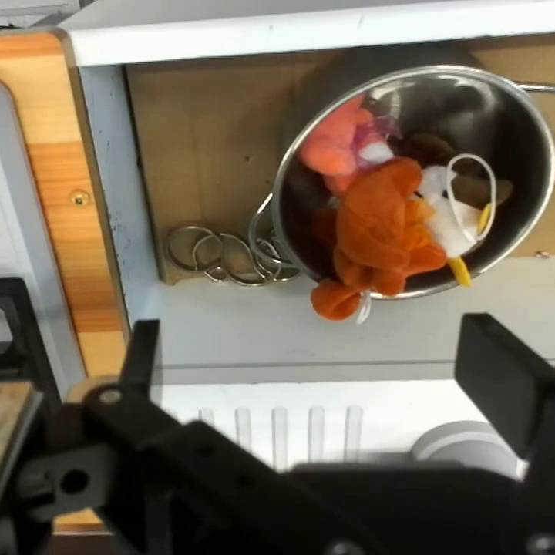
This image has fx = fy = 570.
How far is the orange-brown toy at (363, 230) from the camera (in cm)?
26.2
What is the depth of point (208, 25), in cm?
19.0
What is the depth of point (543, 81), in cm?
27.3
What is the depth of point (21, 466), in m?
0.10
